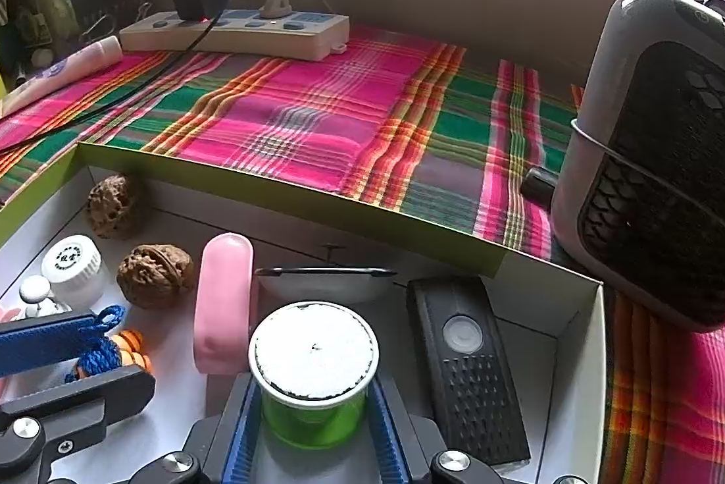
Q1. Could you tell me whether the white lid at [311, 353] would fit into a gap 20 mm wide?
A1. no

Q2. Which lies at the greater depth: the black remote at [464, 371] or the power strip at [307, 35]?
A2. Probably the power strip.

